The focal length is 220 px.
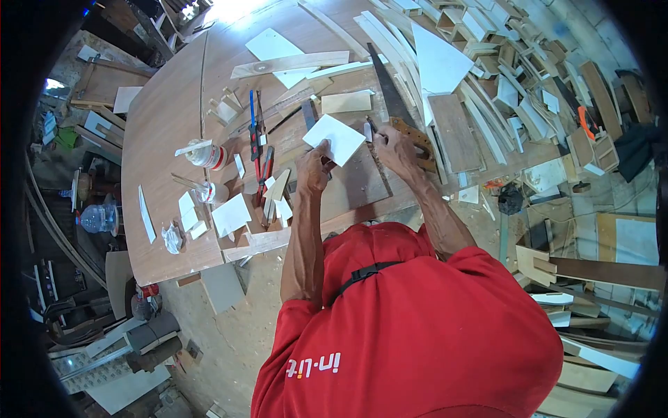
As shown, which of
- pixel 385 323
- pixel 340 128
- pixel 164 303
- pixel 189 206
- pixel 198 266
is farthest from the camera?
pixel 164 303

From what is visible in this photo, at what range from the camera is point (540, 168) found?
481mm

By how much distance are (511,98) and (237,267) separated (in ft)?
5.961

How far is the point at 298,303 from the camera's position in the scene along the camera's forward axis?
13.20 inches

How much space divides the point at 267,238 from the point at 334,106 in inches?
16.37

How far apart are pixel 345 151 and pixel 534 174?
62.0 centimetres

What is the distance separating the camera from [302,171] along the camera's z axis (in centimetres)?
39.9

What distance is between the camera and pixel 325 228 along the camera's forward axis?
55.4cm

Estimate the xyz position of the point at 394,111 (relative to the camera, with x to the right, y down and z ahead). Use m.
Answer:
(0.128, -0.274, 0.506)

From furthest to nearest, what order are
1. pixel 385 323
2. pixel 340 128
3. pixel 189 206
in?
pixel 189 206, pixel 340 128, pixel 385 323

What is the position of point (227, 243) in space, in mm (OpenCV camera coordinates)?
(-343, 79, 550)

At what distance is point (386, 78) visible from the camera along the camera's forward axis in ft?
1.711

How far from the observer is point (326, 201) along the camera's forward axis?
0.548m

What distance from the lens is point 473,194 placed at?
1179mm

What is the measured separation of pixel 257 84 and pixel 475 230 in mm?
1447

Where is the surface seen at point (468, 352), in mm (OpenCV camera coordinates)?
(115, 127, 145)

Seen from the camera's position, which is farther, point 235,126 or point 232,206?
point 235,126

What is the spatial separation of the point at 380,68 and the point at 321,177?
408mm

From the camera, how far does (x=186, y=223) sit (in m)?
0.575

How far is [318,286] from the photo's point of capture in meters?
0.379

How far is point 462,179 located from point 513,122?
0.270m

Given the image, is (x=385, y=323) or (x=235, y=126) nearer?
(x=385, y=323)

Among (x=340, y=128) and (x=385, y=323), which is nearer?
(x=385, y=323)
